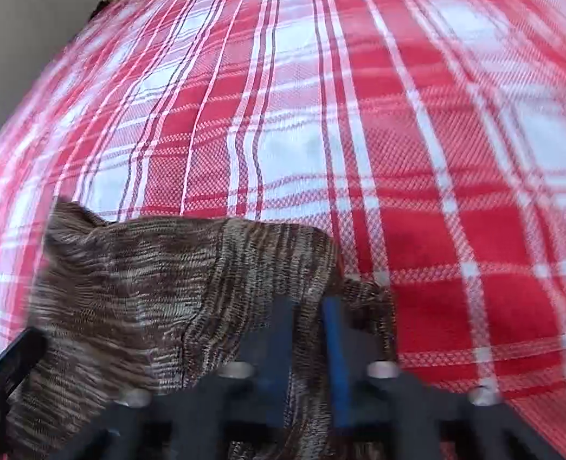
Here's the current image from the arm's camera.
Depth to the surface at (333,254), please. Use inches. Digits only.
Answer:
5.3
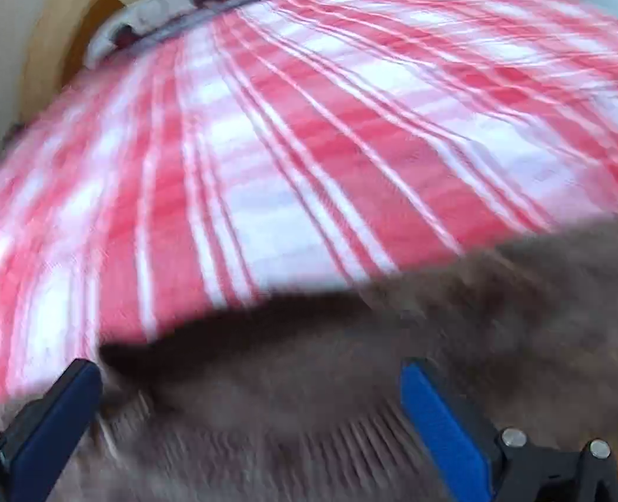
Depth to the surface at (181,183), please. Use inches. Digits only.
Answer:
10.5
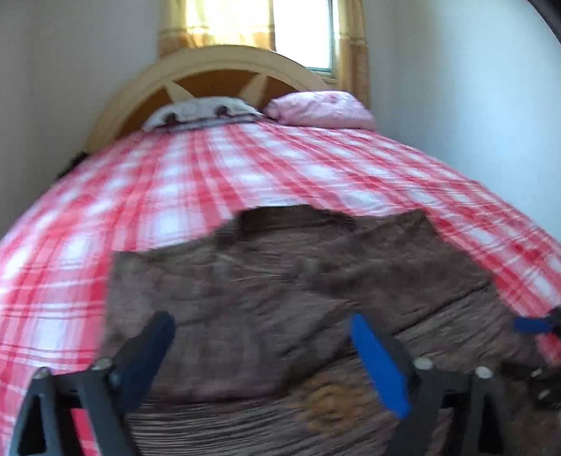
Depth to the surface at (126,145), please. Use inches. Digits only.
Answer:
40.0
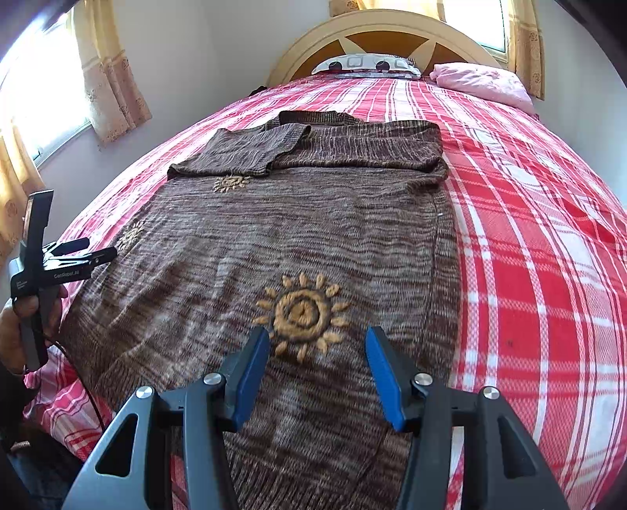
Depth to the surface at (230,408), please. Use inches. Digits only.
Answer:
2.5
